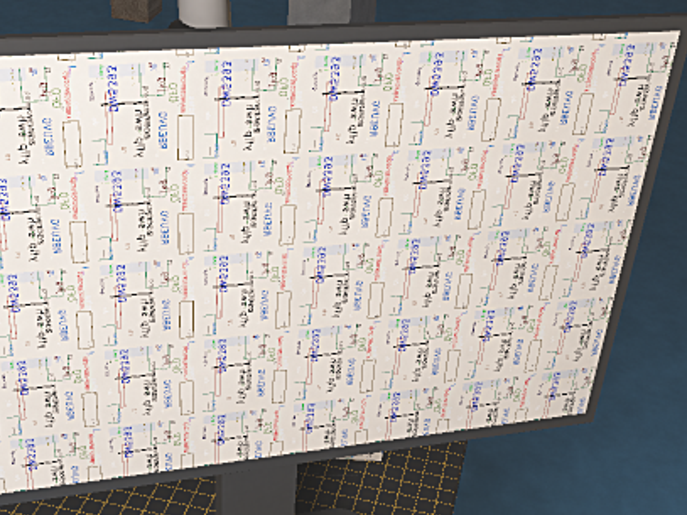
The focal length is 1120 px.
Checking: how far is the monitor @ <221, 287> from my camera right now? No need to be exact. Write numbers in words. Sixty-nine centimetres.
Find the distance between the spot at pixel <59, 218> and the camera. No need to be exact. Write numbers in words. Sixty-four centimetres.
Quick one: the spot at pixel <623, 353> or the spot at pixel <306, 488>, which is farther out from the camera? The spot at pixel <623, 353>.
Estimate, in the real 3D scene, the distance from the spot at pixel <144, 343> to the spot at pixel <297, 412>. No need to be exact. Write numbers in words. Thirteen centimetres.
